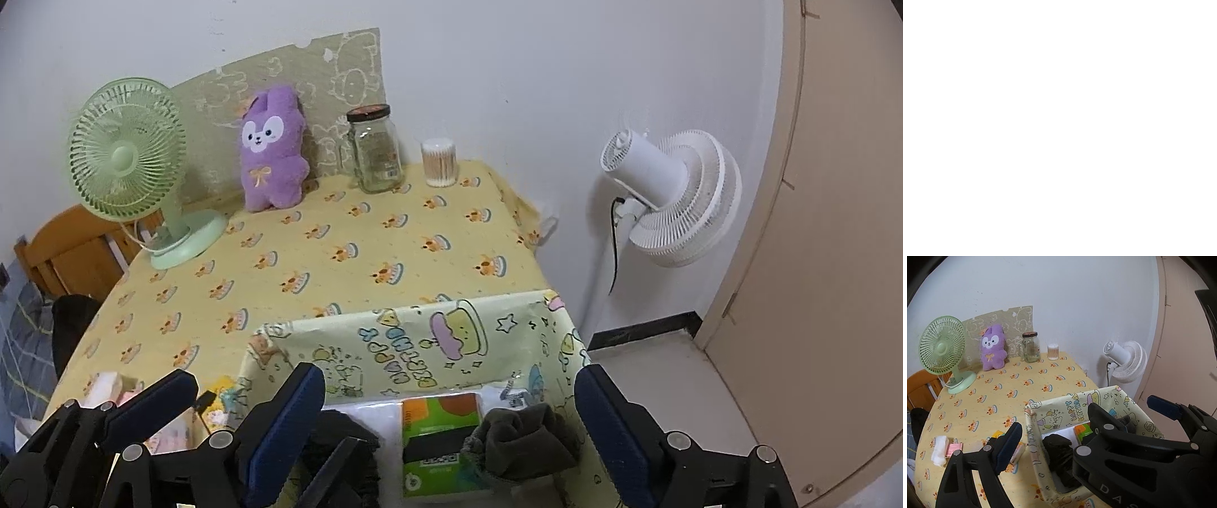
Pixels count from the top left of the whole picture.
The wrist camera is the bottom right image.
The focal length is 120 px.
Estimate the camera's range to the box at (1100, 397). [centimeters] Just the number.
23.1
Which has the larger distance to the camera, the point at (1025, 382) or the point at (1122, 396)?
point at (1025, 382)
Is the point at (1105, 434) further away from the camera than the point at (1142, 307)? Yes or no?
no
camera to the point at (1065, 479) longer than camera to the point at (1062, 349)? Yes or no?
no
Along the viewing direction, how far away is the point at (1163, 404)? [centimeters] Just the number.
10.7
What is the distance between the box at (1100, 397) and the point at (1065, 479), measured point to point? [centimeters] Just the number.
16.5
